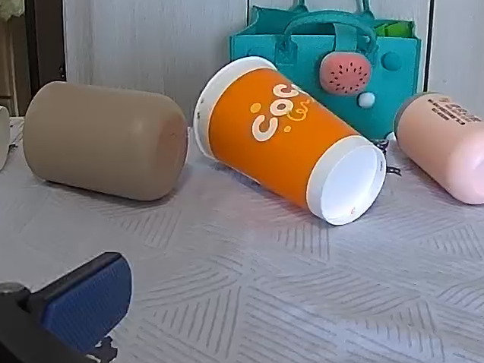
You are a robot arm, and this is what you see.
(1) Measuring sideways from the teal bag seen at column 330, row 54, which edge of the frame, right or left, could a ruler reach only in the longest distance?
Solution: Left
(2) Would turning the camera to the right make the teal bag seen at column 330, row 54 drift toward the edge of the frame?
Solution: No
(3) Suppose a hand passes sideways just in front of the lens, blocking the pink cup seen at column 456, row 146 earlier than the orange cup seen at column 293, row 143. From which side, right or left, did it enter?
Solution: Right
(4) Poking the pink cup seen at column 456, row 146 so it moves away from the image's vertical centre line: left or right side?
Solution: Left
